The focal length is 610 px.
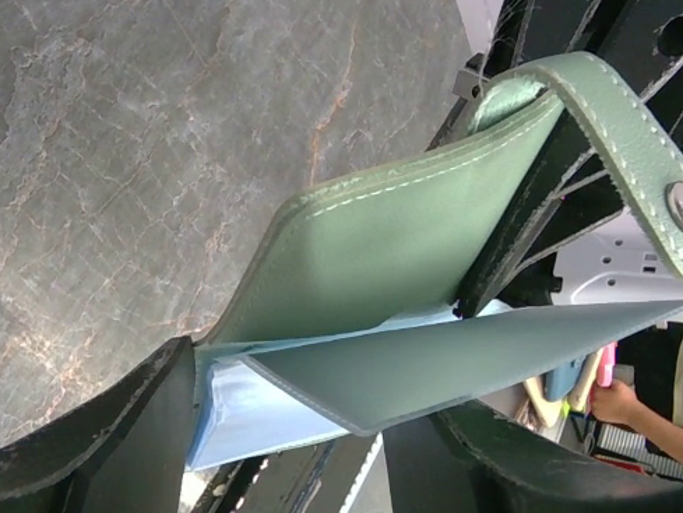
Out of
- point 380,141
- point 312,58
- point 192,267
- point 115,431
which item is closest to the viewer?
point 115,431

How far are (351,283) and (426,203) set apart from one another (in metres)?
0.02

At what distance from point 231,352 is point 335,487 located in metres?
0.42

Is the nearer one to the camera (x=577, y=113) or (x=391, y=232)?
(x=577, y=113)

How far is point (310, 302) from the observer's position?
5.16 inches

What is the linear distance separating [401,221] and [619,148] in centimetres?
4.3

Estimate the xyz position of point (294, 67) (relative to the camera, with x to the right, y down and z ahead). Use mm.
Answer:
(-37, -143, 462)

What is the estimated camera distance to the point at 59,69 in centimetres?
31.1

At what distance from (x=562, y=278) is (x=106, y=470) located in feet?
1.52

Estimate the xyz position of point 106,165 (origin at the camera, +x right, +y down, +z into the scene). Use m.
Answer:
(-0.133, -0.052, 0.335)

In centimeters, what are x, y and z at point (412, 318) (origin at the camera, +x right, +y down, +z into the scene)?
(1.7, 1.5, 15.3)

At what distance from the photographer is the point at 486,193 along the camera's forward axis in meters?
0.13

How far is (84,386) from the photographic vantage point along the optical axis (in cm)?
32.7

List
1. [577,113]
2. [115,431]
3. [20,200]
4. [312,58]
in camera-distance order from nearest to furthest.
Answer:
[115,431] < [577,113] < [20,200] < [312,58]

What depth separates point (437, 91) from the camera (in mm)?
645

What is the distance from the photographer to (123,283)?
1.135ft

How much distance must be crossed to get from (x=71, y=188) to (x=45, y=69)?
0.204 ft

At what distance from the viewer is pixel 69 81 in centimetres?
31.5

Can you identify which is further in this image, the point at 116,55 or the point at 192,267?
the point at 192,267

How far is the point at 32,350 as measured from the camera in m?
0.30

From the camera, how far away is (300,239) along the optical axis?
0.12 m

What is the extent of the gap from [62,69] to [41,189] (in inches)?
2.57

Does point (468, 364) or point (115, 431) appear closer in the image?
point (115, 431)
